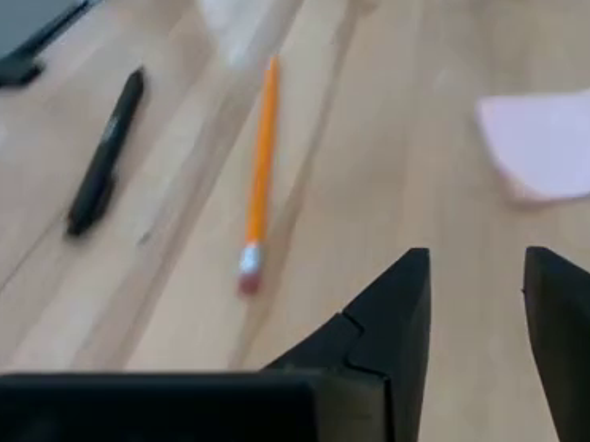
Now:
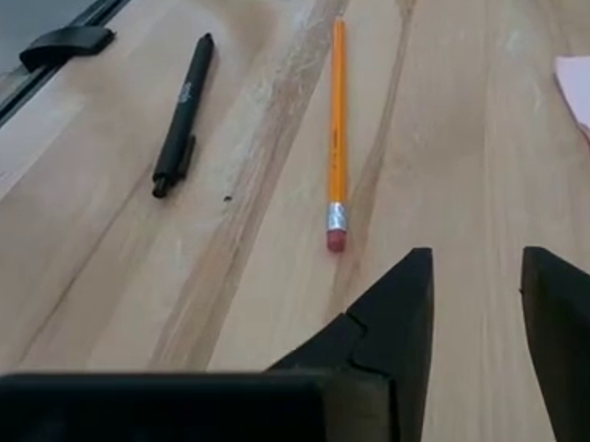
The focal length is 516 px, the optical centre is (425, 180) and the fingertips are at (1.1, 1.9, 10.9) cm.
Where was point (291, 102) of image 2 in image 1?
[219, 139]
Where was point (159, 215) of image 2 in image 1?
[70, 258]
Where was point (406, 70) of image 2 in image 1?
[335, 108]
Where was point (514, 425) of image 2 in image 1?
out of view
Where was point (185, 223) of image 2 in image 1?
[97, 265]
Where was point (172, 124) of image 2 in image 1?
[92, 163]
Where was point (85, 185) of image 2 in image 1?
out of view
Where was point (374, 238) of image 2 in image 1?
[287, 281]
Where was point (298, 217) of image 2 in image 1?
[213, 258]
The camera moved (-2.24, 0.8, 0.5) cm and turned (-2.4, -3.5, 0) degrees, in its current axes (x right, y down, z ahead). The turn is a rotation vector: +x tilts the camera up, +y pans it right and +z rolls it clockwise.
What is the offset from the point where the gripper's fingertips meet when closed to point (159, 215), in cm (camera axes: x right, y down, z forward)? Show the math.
Match in image 1: (70, 258)
Lens distortion: small
Corrected for the turn = (70, 258) rotated by (2.4, 3.5, 0) degrees = (116, 233)
Parallax in x = 116 - 159 = -43 px
Pixels from centre = 116 - 425 = -309 px
Depth = (focal length × move right - pixels from centre × move ahead) / parallax = (516 × (-2.24) - (-309) × 0.5) / (-43) = (-1155.84 - (-154.5)) / (-43) = -1001.34 / (-43) = 23.3 cm
Right of the camera = (x - centre x) × depth / focal length = (159 - 425) × 23.3 / 516 = -12.0 cm
Down from the camera = (y - centre y) × depth / focal length = (215 - 180) × 23.3 / 516 = 1.6 cm
Offset = (right, down, depth) - fingertips = (-12.0, 1.6, 23.3) - (1.1, 1.9, 10.9) = (-13.1, -0.3, 12.4) cm
Between the fingers? no
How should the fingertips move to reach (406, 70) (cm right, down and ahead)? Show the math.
Match in image 1: (335, 108)
Lens distortion: small
Corrected for the turn = (335, 108) rotated by (2.4, 3.5, 0) degrees = (367, 87)
Parallax in x = 367 - 406 = -39 px
Pixels from centre = 367 - 425 = -58 px
Depth = (focal length × move right - pixels from centre × move ahead) / parallax = (516 × (-2.24) - (-58) × 0.5) / (-39) = (-1155.84 - (-29)) / (-39) = -1126.84 / (-39) = 28.9 cm
Right of the camera = (x - centre x) × depth / focal length = (406 - 425) × 28.9 / 516 = -1.1 cm
Down from the camera = (y - centre y) × depth / focal length = (70 - 180) × 28.9 / 516 = -6.2 cm
Offset = (right, down, depth) - fingertips = (-1.1, -6.2, 28.9) - (1.1, 1.9, 10.9) = (-2.2, -8.1, 18.0) cm
Between the fingers? no
